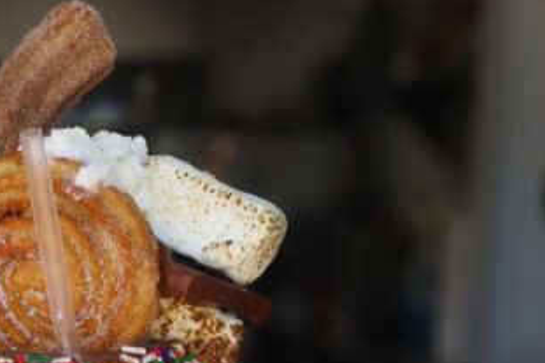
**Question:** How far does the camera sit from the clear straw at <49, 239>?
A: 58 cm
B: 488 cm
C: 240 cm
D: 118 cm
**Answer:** A

